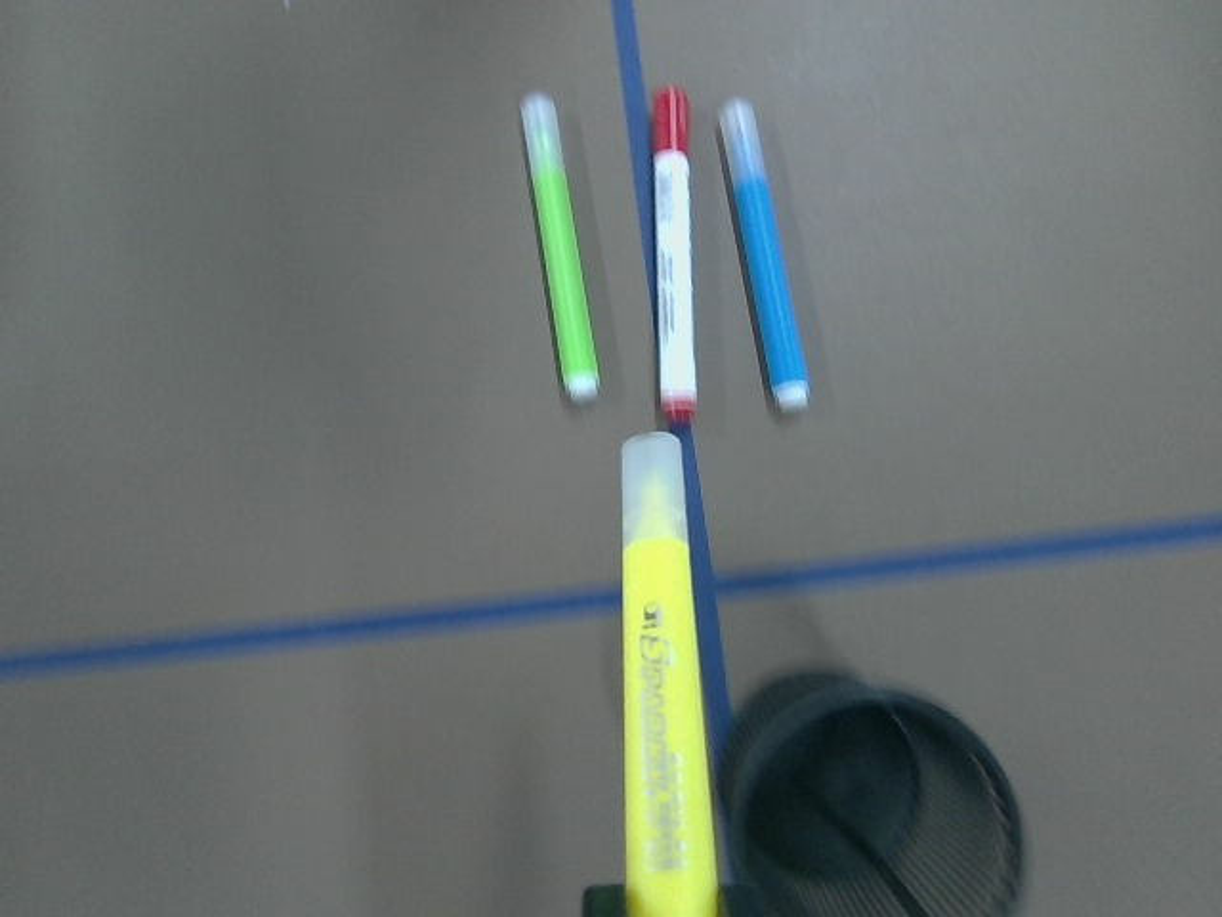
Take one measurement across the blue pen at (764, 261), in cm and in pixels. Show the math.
Real span ~ 14.3 cm
Opposite edges: (731, 99), (795, 410)
Span in the image = sqrt((795 - 731)**2 + (410 - 99)**2) = 318 px
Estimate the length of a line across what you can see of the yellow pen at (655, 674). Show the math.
Real span ~ 1.7 cm
Opposite edges: (624, 675), (699, 674)
Span in the image = sqrt((699 - 624)**2 + (675 - 674)**2) = 75 px
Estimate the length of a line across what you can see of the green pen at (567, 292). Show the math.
Real span ~ 14.4 cm
Opposite edges: (536, 93), (584, 401)
Span in the image = sqrt((584 - 536)**2 + (401 - 93)**2) = 312 px
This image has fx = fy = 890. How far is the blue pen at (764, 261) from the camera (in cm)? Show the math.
Distance = focal length * real span / span in the image = 890 * 14.3 / 318 = 40.0 cm
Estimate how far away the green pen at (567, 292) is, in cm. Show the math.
Distance = focal length * real span / span in the image = 890 * 14.4 / 312 = 41.1 cm
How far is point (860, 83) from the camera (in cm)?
40.2
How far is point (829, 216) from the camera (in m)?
0.40
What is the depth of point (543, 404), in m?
0.40
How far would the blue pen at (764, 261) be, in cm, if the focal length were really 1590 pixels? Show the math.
Distance = focal length * real span / span in the image = 1590 * 14.3 / 318 = 71.5 cm
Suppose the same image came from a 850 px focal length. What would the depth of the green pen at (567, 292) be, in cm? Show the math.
Distance = focal length * real span / span in the image = 850 * 14.4 / 312 = 39.2 cm
